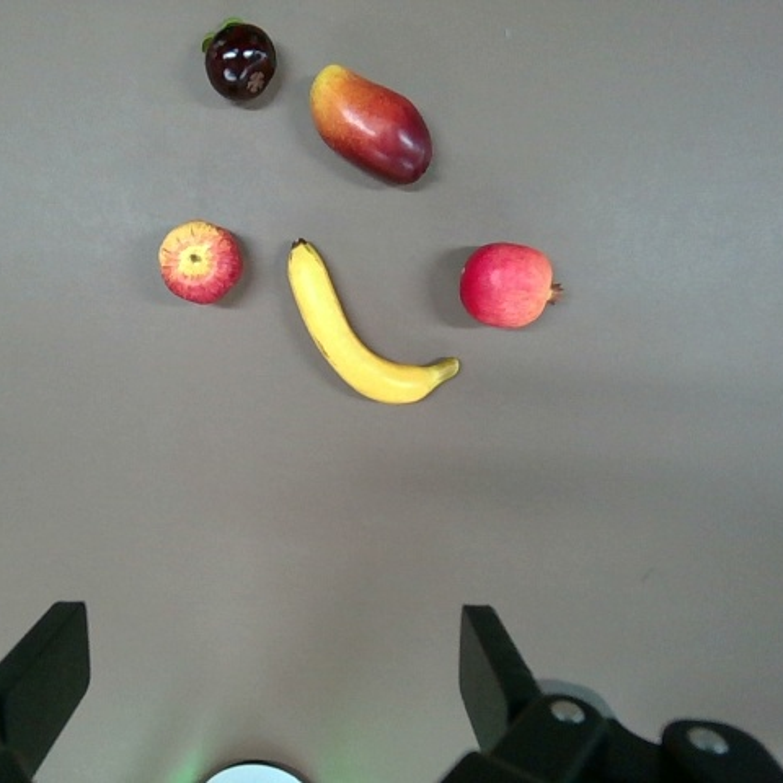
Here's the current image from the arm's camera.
> If the robot picked up the banana seen at <348, 349>, would it need to carry it left or right to reach the apple seen at <203, 265>?
Left
> Quick question: up or down in the image to get the gripper away from the banana seen at <348, 349>?
Down
> down or up in the image to bring the gripper closer to the apple seen at <203, 265>?
Up
